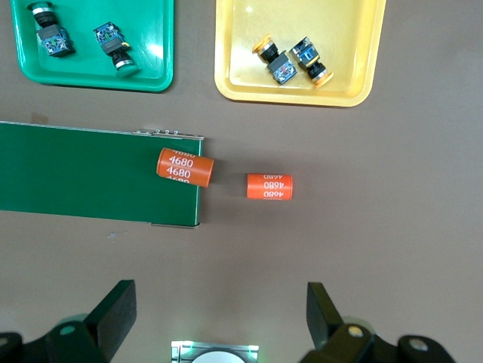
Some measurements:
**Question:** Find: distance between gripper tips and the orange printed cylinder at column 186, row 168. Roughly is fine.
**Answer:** About 12 in

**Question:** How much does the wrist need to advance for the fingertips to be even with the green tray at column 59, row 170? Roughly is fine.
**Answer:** About 13 in

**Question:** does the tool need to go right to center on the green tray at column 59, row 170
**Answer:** No

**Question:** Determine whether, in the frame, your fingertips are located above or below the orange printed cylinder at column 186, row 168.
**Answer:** Below

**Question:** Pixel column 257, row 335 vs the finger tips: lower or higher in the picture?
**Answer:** Lower

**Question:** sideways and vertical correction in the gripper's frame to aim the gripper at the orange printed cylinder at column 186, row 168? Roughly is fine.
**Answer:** Left: 3 in, up: 2 in

